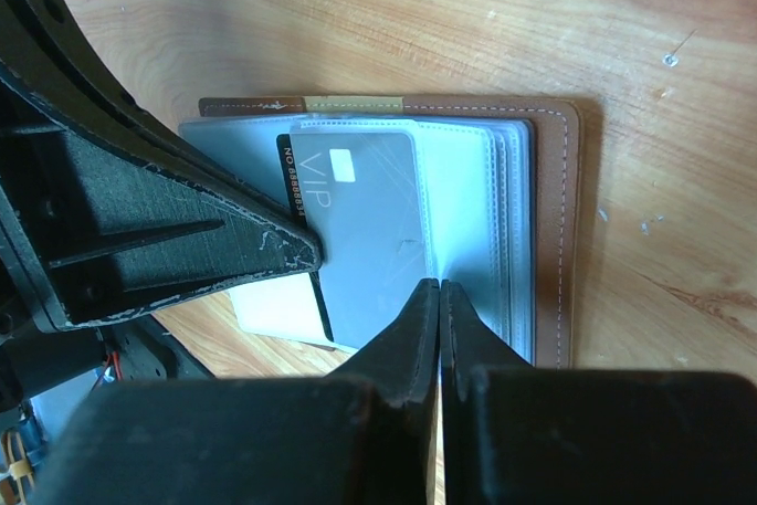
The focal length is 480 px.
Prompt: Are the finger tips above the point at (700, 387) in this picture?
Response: Yes.

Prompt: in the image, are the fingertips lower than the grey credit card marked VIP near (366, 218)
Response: Yes.

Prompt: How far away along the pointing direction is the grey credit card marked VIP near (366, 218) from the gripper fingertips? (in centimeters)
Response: About 2.3cm, forward only.

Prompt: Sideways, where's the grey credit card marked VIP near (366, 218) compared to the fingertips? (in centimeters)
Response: Maybe 1.9cm to the left.

